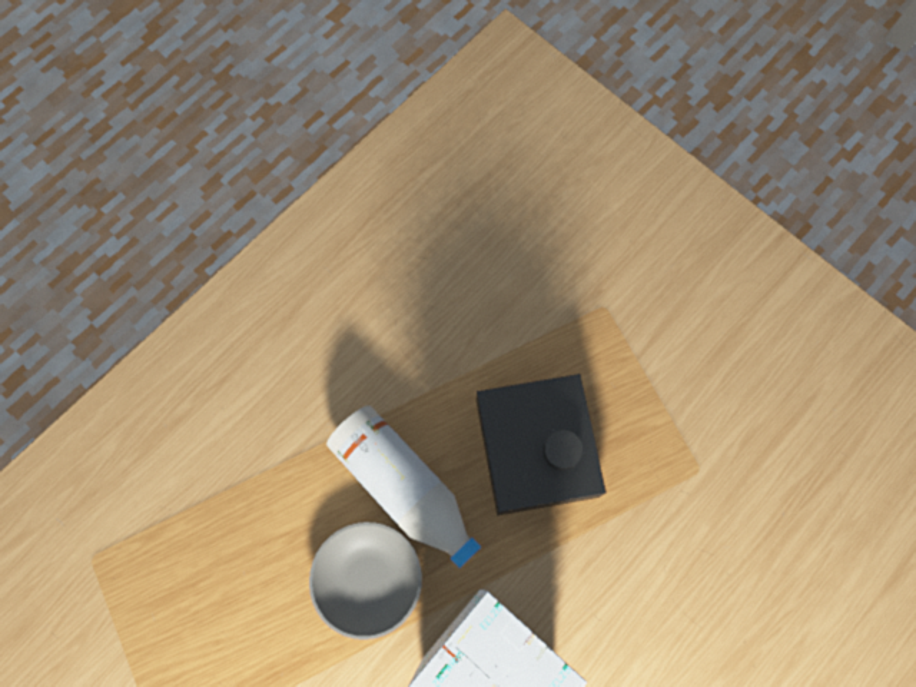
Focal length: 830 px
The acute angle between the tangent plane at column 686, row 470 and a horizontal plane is 1 deg.
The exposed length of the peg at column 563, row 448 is 2.0 cm.
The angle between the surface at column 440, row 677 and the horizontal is 0 deg.
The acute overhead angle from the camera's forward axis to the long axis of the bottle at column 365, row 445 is 43 deg.
